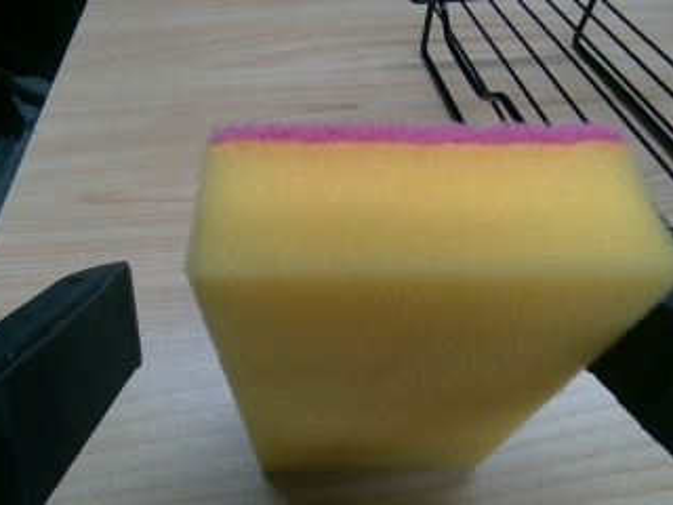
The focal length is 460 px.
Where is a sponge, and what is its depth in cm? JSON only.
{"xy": [427, 261], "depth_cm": 6.1}
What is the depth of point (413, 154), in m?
0.07
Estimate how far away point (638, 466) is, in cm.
14.6
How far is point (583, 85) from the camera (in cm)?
27.7
